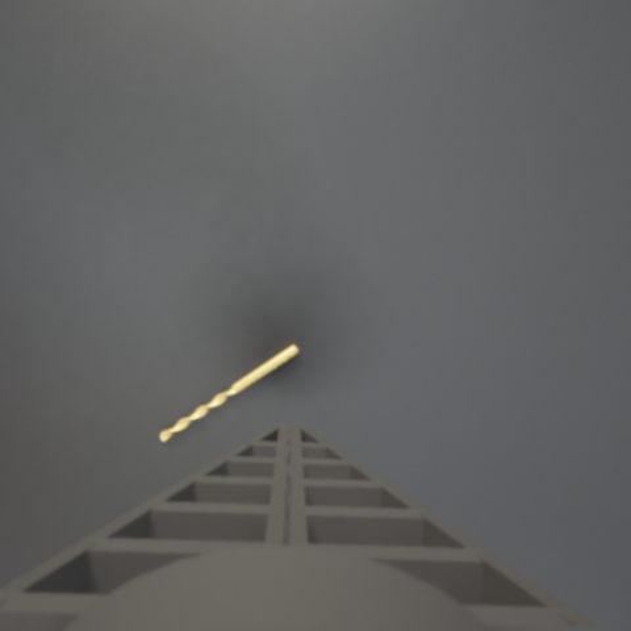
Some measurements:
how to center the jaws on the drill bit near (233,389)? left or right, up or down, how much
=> Left: 21 mm / up: 9 mm
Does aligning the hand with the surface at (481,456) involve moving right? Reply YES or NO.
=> YES
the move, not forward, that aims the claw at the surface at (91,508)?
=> Left: 78 mm / down: 40 mm
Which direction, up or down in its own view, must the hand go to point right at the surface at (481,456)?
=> Down
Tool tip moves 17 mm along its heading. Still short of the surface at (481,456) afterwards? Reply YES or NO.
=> YES
